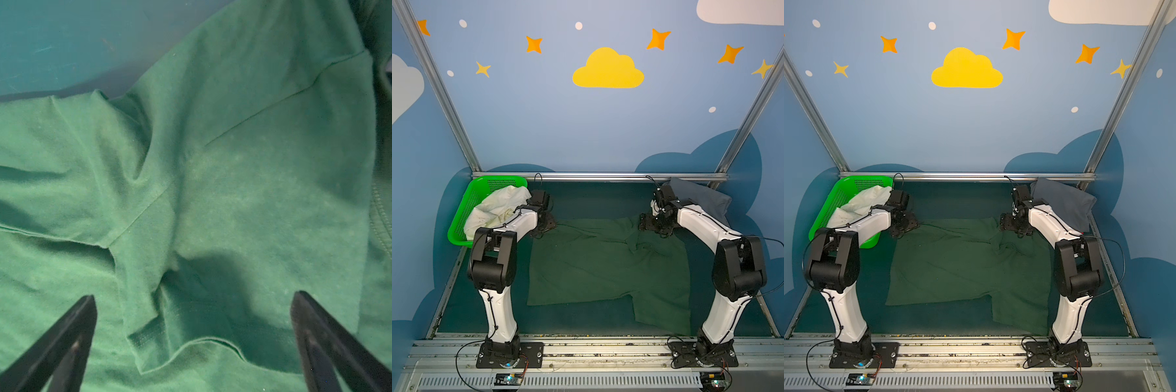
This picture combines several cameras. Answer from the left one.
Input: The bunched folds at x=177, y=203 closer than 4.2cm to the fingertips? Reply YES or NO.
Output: NO
